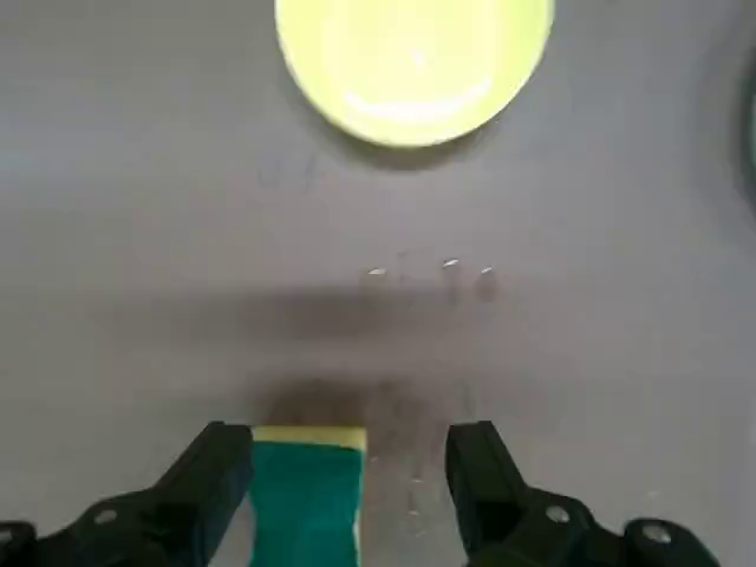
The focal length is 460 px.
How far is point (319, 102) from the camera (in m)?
0.20
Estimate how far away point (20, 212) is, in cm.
25.8
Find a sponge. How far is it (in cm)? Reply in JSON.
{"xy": [306, 508], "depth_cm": 25.3}
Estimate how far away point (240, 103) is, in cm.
24.7
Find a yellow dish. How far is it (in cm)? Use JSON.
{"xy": [415, 60], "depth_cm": 23.6}
